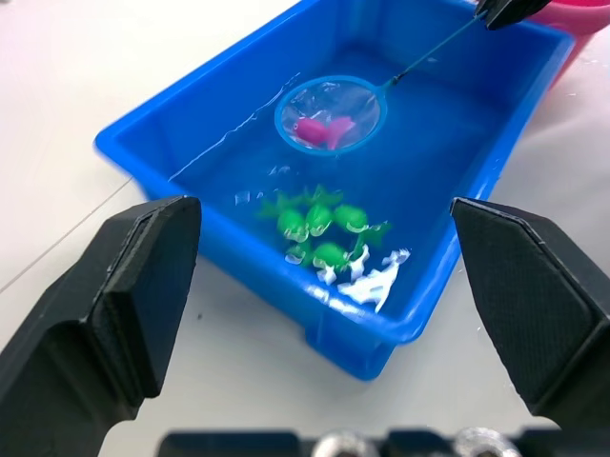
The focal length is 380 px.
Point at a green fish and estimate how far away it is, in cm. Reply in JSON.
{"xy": [318, 219], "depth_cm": 23.9}
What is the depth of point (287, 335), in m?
0.23
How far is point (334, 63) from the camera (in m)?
0.36
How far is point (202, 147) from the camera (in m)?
0.27
